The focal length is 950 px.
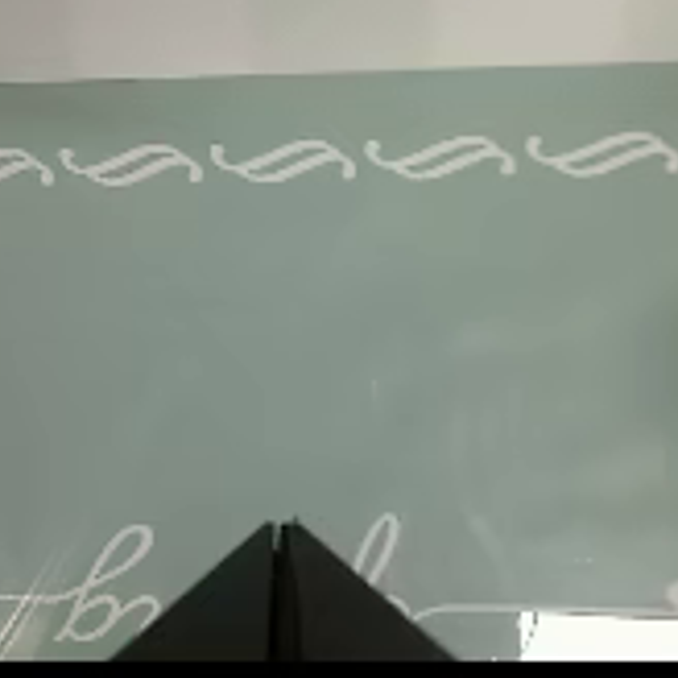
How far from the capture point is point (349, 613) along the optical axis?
5.76 inches

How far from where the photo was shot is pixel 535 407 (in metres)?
0.234

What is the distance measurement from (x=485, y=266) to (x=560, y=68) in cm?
4.6

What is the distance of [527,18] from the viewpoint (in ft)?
0.681

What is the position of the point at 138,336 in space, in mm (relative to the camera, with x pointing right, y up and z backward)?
(-50, 1, -234)

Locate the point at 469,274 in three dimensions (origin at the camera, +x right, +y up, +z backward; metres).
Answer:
(0.030, 0.015, -0.225)

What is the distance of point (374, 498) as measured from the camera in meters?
0.243

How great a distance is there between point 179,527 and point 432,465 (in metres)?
0.069

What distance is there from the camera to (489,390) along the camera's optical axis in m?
0.233

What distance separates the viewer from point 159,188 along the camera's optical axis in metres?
0.223

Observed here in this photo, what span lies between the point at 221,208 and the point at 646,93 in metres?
0.097

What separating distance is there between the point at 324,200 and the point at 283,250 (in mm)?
15

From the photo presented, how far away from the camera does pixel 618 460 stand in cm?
23.7

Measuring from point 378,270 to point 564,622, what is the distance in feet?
0.348

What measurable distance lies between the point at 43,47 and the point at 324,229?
76 millimetres

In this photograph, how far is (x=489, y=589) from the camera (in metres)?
0.249

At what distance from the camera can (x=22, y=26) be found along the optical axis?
0.213m

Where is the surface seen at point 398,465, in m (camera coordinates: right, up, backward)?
(0.015, -0.032, -0.240)
